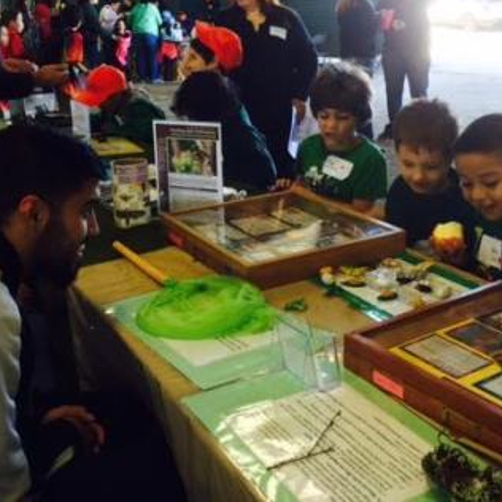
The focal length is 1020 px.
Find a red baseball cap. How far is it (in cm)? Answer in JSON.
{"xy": [99, 86], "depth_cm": 416.2}
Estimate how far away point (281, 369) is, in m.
1.924
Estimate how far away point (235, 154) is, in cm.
345.6
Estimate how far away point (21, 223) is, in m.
1.977
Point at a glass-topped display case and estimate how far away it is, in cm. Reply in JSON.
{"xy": [283, 235], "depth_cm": 249.8}
